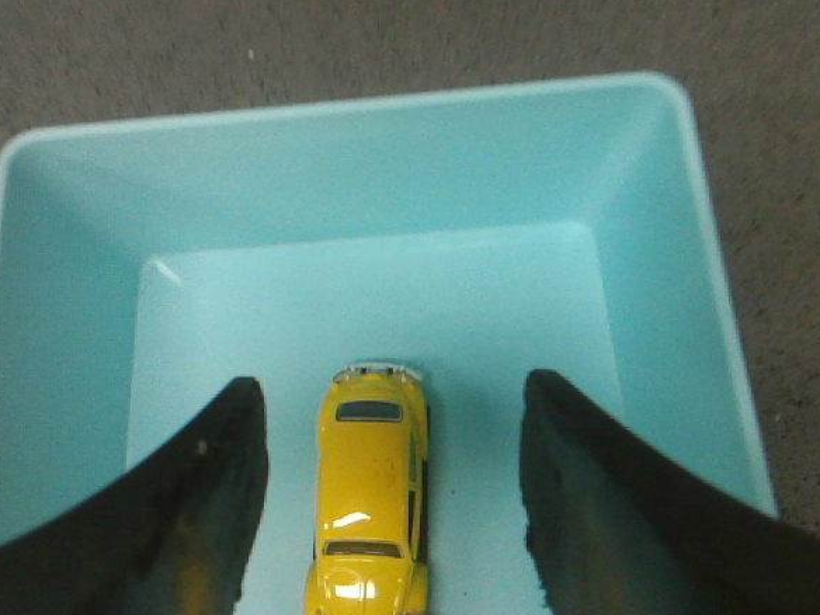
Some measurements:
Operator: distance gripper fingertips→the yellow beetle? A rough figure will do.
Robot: 14 centimetres
